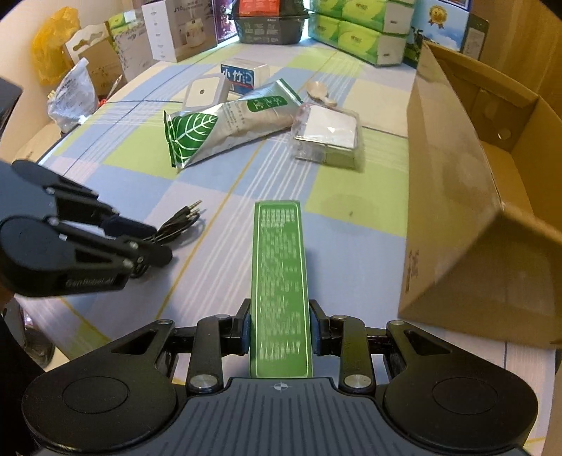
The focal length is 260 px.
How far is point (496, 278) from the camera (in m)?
0.104
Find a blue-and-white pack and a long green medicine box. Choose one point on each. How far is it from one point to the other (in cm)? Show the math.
Blue-and-white pack: pixel (242, 75), depth ≈ 33.4 cm
Long green medicine box: pixel (279, 263), depth ≈ 12.3 cm
Offset in the image plane ≈ 26.5 cm
Depth offset = 33.4 - 12.3 = 21.1 cm
Total distance = √(offset in the image plane² + depth offset²) = √(26.5² + 21.1²) = 33.9 cm
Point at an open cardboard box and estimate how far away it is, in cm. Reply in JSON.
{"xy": [457, 210], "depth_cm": 11.7}
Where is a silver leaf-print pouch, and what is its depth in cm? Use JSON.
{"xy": [218, 130], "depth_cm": 27.5}
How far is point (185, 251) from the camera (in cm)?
22.0
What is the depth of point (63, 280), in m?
0.093
